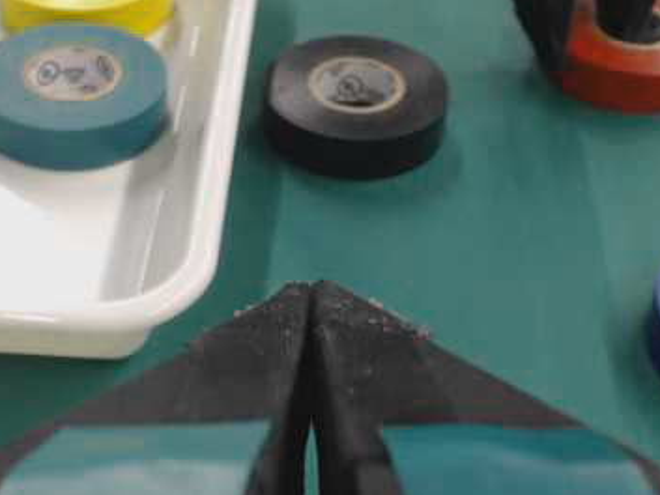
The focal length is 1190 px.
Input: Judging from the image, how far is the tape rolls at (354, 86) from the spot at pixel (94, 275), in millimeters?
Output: 125
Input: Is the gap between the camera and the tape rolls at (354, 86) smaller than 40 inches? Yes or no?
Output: yes
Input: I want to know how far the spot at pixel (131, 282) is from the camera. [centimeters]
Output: 36.8
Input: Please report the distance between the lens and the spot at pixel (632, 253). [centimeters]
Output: 39.5
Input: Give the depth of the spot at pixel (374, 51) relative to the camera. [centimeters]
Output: 45.8
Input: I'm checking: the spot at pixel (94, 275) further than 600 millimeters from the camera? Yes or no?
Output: no
